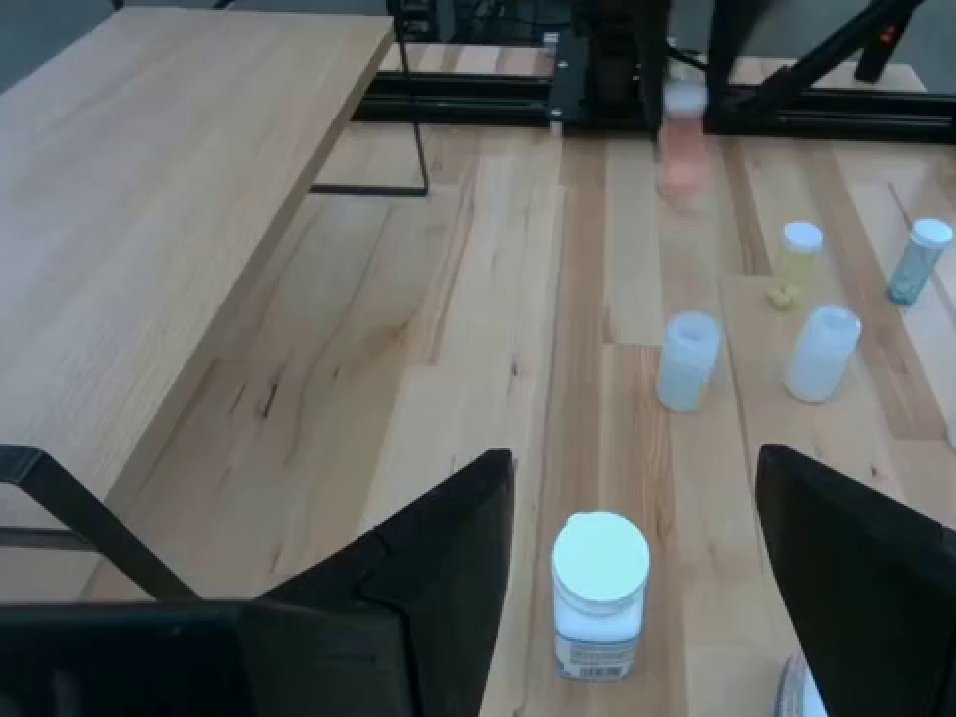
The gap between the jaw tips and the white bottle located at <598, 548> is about 159 mm.
